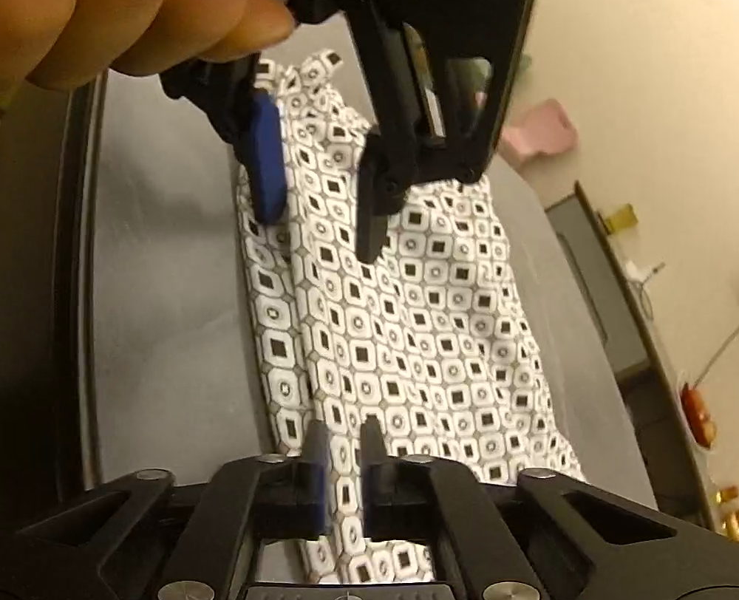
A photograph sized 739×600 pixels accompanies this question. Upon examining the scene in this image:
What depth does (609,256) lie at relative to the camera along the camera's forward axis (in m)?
1.590

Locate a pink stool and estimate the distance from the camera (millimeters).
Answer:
(547, 130), 2152 millimeters

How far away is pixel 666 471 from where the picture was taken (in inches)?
57.92

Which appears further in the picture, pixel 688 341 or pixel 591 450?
pixel 688 341

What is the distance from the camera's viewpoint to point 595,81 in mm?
2055

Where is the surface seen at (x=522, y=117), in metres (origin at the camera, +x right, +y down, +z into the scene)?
(0.659, -0.792, 2.244)

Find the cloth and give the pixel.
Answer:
[417, 326]

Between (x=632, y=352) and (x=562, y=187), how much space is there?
0.831 metres

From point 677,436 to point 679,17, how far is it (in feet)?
5.528

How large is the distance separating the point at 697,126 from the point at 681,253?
20.11 inches

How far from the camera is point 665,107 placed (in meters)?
1.840

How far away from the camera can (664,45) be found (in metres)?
1.872

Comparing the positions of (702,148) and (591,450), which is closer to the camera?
(591,450)

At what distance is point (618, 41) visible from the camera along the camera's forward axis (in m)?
2.010

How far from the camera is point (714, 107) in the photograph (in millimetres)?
1709

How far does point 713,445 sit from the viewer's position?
1509 mm

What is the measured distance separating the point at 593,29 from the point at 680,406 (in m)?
1.634

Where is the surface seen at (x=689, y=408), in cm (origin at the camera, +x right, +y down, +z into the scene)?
(102.7, 33.6, 154.2)
